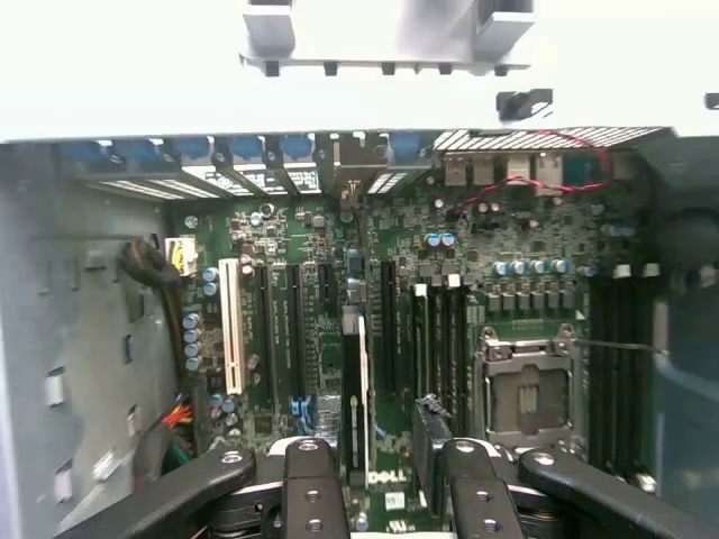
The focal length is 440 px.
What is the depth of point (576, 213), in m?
0.299
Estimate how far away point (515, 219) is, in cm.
29.6
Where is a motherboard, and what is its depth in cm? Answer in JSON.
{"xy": [438, 294], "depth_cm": 29.0}
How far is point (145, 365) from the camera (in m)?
0.250
